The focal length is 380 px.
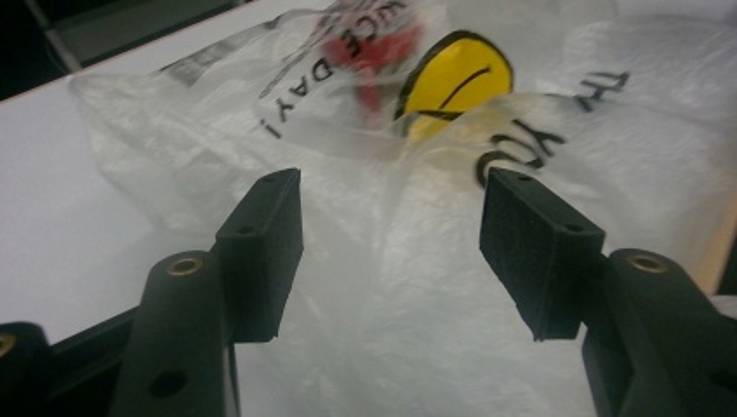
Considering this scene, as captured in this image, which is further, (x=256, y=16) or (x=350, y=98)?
(x=256, y=16)

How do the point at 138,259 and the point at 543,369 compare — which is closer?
the point at 543,369

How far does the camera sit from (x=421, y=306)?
179 mm

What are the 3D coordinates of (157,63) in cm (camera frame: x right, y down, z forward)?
(-21.8, -15.0, 38.6)

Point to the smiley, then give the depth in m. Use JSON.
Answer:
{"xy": [456, 80], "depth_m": 0.235}

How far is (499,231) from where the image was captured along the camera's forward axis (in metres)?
0.10

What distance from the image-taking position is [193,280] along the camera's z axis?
0.07 metres

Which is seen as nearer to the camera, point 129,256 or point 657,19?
point 129,256

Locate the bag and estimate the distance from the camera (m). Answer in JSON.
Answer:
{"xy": [418, 287], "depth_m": 0.184}

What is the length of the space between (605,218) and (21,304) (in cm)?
31.3

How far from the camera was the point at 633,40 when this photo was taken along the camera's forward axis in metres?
0.34

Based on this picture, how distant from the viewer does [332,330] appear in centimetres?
17.7

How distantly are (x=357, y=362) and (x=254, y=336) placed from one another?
0.09 m

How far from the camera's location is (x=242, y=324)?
84 millimetres

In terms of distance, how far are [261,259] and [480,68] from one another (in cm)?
20.9

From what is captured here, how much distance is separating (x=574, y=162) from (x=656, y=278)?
0.18 m

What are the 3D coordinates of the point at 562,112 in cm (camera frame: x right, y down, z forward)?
(13.1, -6.5, 25.3)

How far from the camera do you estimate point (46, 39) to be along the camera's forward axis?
1.33m

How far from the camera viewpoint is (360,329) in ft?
0.58
